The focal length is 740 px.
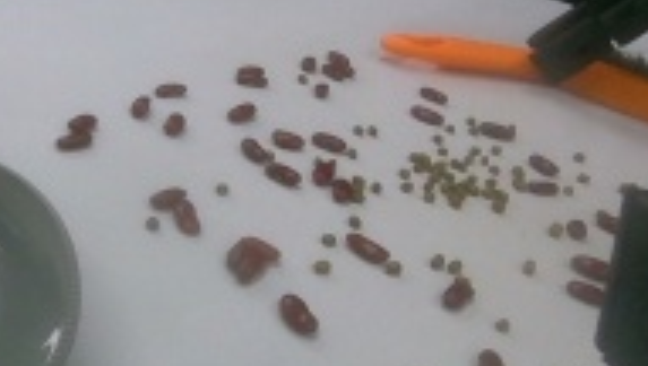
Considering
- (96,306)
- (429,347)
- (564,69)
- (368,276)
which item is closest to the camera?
(96,306)

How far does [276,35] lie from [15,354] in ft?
1.01

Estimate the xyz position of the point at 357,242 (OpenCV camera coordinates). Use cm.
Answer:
(1.1, 2.1, 27.5)

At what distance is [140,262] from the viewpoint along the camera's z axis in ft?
0.80

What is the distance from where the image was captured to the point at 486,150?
377 millimetres

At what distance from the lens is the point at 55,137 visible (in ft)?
0.97

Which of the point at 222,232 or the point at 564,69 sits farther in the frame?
the point at 564,69

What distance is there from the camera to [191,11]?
0.46 meters

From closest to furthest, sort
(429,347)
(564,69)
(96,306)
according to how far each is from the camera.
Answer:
1. (96,306)
2. (429,347)
3. (564,69)

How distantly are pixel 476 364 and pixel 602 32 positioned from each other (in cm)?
26.5

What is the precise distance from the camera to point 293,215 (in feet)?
0.95

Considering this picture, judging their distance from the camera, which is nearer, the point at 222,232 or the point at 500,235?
the point at 222,232

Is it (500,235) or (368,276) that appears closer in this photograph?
(368,276)

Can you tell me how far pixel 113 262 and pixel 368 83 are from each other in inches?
8.61

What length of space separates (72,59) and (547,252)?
0.24 m

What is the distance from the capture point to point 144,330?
215mm

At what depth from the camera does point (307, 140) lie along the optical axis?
1.130ft

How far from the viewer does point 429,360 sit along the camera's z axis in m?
0.24

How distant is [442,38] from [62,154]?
0.837 ft

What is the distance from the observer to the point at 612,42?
444mm

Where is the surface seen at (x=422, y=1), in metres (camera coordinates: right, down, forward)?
(0.072, -0.139, 0.582)

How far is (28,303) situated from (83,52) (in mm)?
205

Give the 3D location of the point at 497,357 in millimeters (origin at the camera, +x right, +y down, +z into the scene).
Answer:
(51, 53, 240)
